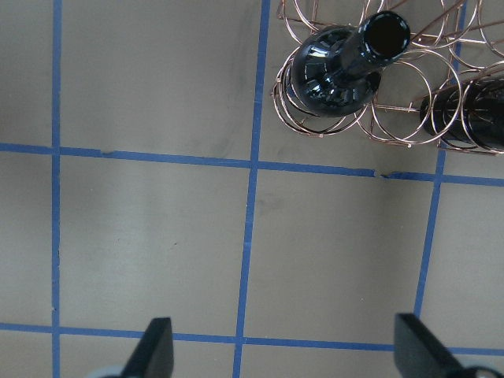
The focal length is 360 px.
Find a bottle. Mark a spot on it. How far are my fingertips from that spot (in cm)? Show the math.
Where the fingertips would meet: at (281, 323), depth ≈ 16.0 cm
Bottle: at (339, 64), depth ≈ 24.7 cm
Ahead = object depth − fingertip depth = 24.7 − 16.0 = 8.7 cm
Right of the fingertips ≈ 4.5 cm
Down from the fingertips ≈ -14.3 cm
Distance = √(ahead² + right² + down²) = √(8.7² + 4.5² + (-14.3)²) = 17.3 cm
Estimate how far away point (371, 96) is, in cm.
28.8
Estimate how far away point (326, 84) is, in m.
0.273
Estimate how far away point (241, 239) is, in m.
0.471
